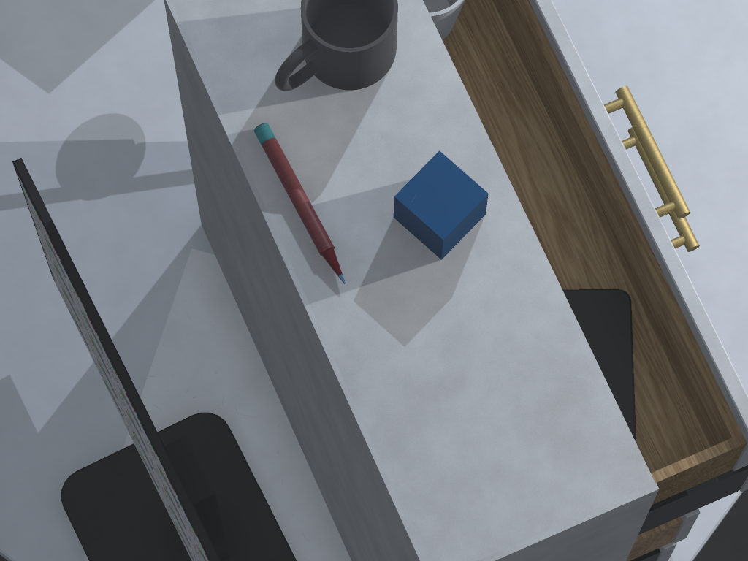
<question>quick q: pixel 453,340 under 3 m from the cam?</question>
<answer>Yes.</answer>
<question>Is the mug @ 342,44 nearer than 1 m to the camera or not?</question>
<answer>No.</answer>
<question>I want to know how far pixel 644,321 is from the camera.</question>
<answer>Approx. 2.21 m.</answer>
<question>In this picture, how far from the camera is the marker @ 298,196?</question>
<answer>Approx. 2.11 m.</answer>
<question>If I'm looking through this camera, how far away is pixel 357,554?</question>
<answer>Approx. 2.52 m.</answer>
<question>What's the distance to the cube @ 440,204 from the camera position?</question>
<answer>Approx. 2.07 m.</answer>
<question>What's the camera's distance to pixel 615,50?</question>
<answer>Approx. 2.77 m.</answer>
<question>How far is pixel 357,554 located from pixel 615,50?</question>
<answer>Approx. 0.58 m.</answer>
